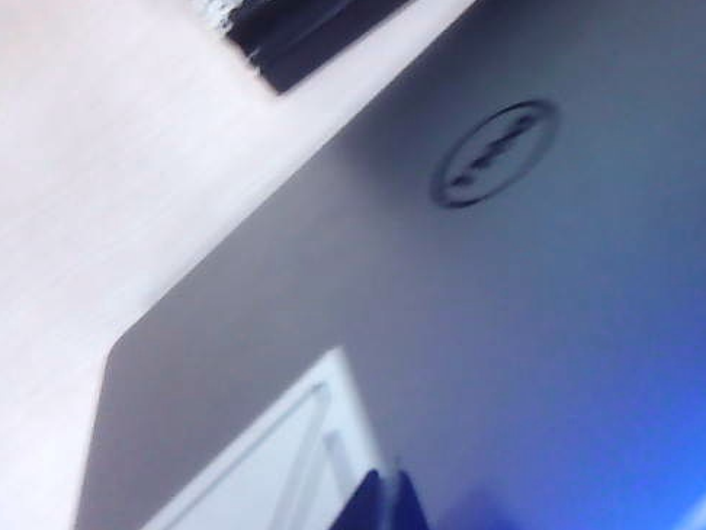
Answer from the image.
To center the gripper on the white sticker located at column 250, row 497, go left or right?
That's left.
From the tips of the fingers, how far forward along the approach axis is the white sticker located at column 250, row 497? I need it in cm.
Estimated 3.4 centimetres.
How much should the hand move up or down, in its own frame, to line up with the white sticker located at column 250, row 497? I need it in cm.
It's 4.3 centimetres down.
